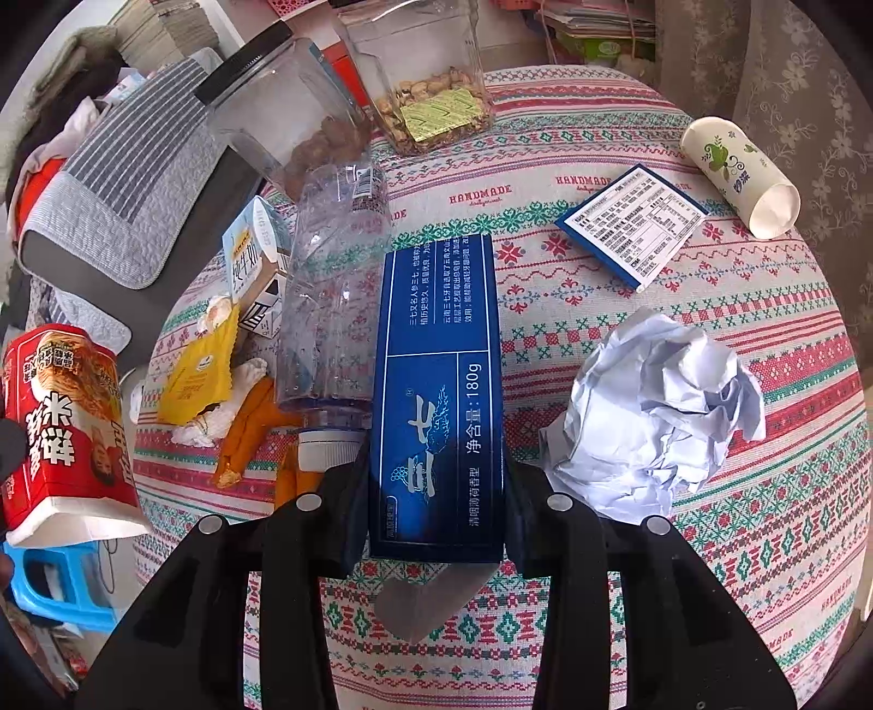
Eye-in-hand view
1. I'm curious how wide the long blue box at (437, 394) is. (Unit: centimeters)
4.2 centimeters.
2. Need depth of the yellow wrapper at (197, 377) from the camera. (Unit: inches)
7.3 inches.
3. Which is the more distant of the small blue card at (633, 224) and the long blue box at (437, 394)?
The small blue card.
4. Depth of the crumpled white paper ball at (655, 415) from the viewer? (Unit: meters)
0.085 meters.
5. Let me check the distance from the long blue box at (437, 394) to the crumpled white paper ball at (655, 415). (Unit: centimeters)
6.9 centimeters.
